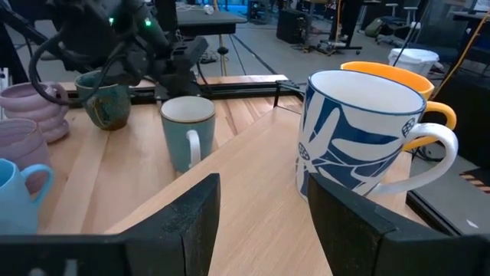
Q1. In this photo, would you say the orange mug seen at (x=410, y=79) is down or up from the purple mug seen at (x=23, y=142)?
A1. Up.

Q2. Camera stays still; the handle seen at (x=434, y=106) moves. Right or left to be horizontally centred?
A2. Left.

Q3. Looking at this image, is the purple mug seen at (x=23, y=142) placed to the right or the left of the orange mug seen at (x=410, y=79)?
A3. Left.

